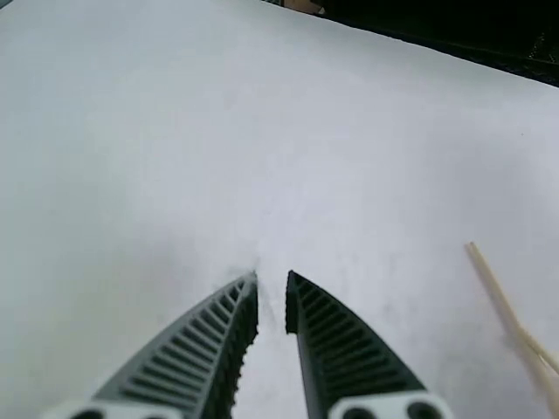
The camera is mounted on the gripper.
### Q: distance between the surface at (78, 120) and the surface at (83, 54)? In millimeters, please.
76

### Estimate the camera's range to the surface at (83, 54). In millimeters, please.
329

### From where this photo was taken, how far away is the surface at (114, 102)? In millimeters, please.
300

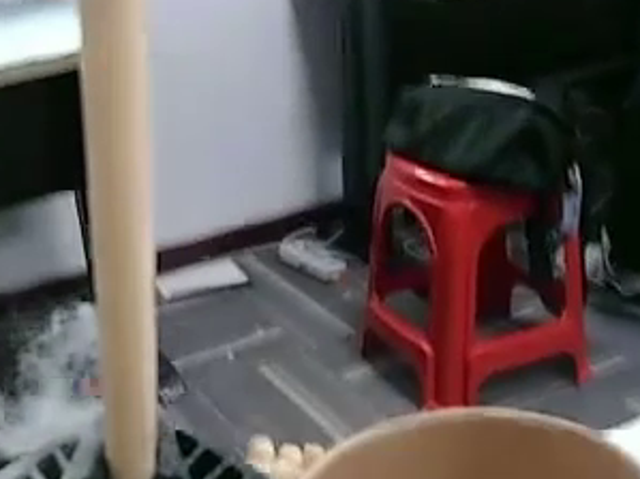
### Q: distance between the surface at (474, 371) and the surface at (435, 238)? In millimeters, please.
229

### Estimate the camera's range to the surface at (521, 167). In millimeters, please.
1545

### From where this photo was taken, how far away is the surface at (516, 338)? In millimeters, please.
1660

